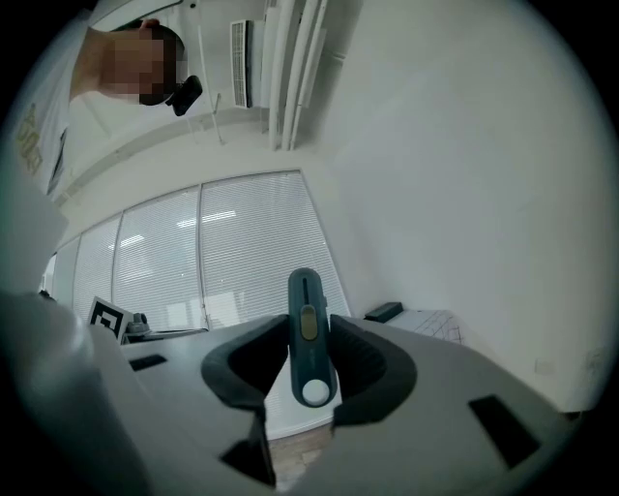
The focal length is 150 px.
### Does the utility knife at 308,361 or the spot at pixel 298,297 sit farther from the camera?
the spot at pixel 298,297

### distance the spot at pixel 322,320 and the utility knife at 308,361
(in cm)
approximately 3.3 cm

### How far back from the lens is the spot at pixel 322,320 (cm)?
approximately 10.6 cm

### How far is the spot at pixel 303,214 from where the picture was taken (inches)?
approximately 50.2 in

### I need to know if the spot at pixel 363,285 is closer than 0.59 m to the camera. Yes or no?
no

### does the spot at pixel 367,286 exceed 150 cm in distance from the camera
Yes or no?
no

